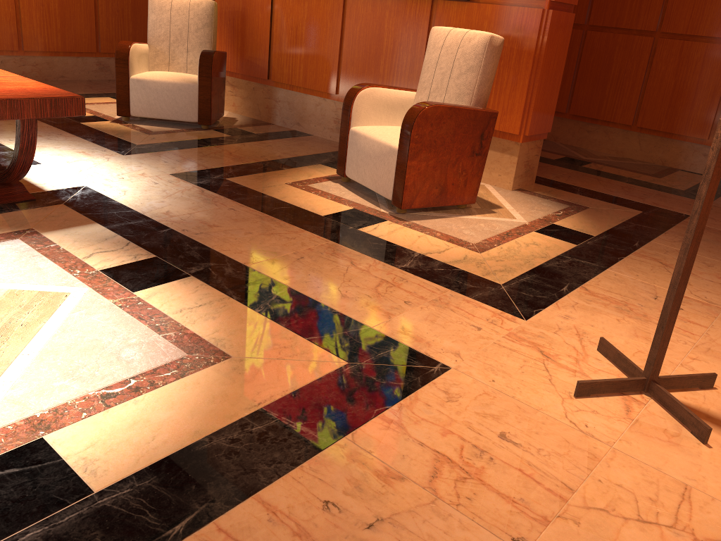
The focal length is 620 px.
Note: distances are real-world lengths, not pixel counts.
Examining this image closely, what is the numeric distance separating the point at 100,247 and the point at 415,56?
265 cm

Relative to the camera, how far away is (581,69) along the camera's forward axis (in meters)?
5.76

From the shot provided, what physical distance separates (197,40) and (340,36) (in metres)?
1.23

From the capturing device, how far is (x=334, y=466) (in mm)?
1463

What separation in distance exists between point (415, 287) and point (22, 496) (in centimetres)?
154

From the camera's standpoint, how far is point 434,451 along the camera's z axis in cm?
155

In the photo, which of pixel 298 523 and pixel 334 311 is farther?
pixel 334 311

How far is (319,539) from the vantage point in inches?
49.5

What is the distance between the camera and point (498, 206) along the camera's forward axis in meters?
3.72

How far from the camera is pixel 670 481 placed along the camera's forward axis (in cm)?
154

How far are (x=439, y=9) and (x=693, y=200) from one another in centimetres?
222

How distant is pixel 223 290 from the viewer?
2.28m

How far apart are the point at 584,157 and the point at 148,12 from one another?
3.88 metres

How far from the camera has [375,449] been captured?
1534 millimetres

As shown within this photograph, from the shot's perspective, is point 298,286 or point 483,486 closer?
point 483,486

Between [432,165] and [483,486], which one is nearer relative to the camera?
[483,486]

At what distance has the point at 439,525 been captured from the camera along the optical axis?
1.33 m

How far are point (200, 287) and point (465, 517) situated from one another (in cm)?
131

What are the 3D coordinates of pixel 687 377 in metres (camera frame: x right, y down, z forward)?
(1.01, 0.41, 1.93)

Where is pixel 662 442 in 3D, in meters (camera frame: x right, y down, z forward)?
(0.81, 0.53, 1.68)

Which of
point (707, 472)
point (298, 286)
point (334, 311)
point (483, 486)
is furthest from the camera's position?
point (298, 286)

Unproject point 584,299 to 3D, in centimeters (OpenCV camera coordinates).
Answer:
(91, 22, 253)

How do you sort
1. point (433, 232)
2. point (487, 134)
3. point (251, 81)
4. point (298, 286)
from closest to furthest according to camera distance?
point (298, 286) < point (433, 232) < point (487, 134) < point (251, 81)
